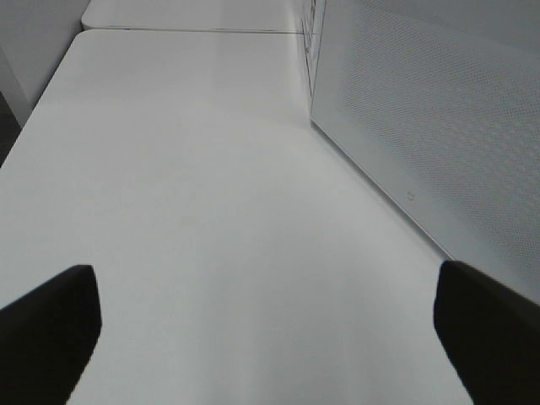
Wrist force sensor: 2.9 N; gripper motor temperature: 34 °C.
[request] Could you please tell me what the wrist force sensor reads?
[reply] It reads 2.9 N.
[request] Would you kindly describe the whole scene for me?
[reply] The view is mostly filled by a plain, pale, smooth surface with nothing lying on it. A grey panel with a fine dotted texture stands along the right side, and two dark gripper fingers reach in from the bottom corners.
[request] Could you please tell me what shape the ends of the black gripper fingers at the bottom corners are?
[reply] The ends of the black fingers are rounded.
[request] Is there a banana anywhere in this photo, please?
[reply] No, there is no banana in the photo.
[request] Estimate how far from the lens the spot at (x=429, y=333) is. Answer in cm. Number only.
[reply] 35.7
